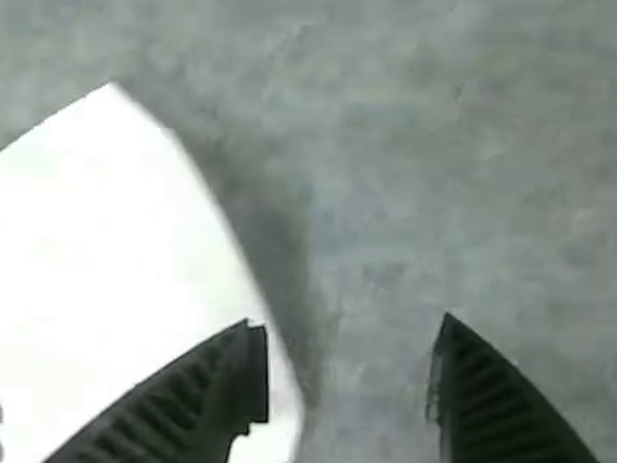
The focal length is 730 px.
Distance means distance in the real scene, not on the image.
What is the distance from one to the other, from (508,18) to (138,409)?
0.357 ft

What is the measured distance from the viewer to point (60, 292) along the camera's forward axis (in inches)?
6.56

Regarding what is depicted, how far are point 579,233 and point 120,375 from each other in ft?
0.36

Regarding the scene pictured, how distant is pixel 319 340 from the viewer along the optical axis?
0.17m

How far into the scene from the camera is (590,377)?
178 mm

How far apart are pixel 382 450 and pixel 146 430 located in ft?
0.32

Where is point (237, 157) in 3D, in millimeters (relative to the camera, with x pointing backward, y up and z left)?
(-161, 16, 16)

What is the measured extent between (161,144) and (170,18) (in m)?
0.03

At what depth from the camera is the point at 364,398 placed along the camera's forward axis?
0.587 feet

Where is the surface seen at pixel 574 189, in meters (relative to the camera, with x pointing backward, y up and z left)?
(-0.164, 0.009, -0.060)

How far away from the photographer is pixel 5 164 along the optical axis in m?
0.16

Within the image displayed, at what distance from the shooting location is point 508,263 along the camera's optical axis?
0.556 ft

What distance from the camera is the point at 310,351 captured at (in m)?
0.17

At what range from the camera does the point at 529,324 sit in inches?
6.85

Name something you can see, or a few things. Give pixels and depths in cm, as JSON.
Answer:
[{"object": "white shirt", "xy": [12, 287], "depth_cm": 16.6}]
